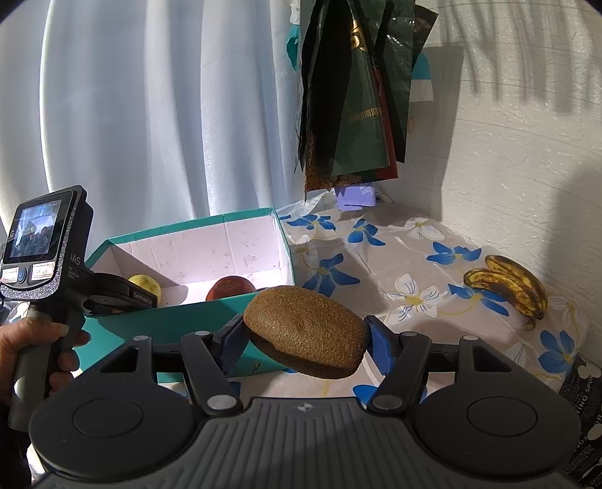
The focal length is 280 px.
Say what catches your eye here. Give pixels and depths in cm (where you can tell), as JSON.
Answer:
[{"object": "box", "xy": [196, 301]}, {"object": "blue-flowered cloth", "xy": [414, 263], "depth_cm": 42.8}, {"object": "brown kiwi", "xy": [307, 331], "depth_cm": 11.4}]

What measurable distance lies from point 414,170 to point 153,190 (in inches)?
21.70

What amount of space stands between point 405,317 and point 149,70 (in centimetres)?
60.0

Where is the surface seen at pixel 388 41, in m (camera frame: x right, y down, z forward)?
(0.121, -0.306, 0.308)

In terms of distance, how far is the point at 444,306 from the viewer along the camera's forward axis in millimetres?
337

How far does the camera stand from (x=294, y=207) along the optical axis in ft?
2.15

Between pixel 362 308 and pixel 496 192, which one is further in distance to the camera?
pixel 496 192

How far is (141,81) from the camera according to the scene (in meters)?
0.39

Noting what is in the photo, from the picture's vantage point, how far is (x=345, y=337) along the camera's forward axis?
114mm

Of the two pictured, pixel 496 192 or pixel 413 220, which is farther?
pixel 413 220

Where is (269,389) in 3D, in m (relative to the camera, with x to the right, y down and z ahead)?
(-0.035, 0.137, 0.258)

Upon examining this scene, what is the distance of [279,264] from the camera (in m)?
0.45

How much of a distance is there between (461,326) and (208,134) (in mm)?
546

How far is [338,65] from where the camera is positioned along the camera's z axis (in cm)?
33.3

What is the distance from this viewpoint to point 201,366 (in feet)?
0.23

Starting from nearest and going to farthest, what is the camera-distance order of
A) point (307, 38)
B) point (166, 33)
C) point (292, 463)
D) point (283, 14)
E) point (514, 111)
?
1. point (292, 463)
2. point (307, 38)
3. point (514, 111)
4. point (166, 33)
5. point (283, 14)

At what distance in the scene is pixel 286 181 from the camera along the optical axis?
629 millimetres

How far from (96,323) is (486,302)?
466 millimetres
